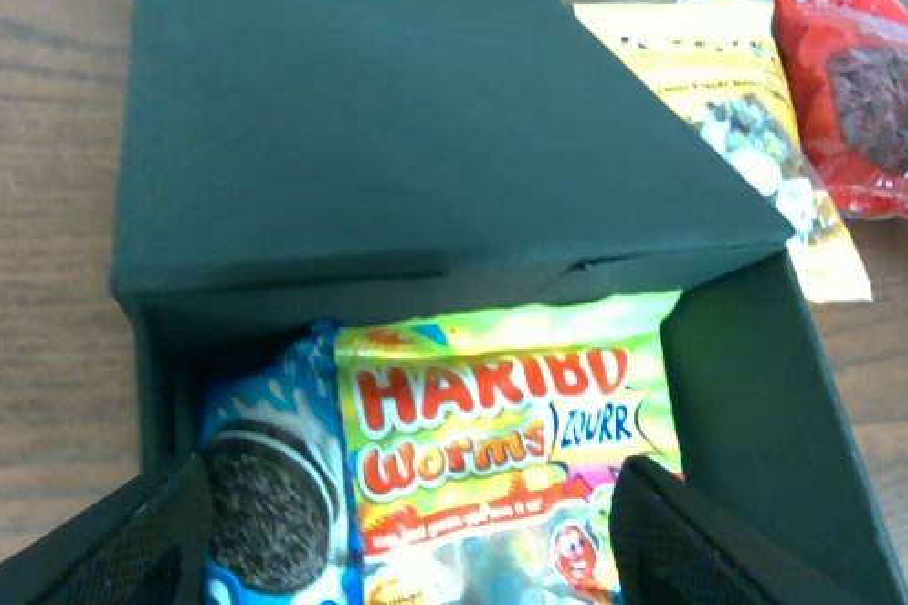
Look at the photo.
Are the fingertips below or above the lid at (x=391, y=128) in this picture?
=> below
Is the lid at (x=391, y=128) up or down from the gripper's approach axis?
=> up
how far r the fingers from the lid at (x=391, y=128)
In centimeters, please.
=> 12.4 cm
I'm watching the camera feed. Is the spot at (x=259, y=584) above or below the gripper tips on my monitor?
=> below
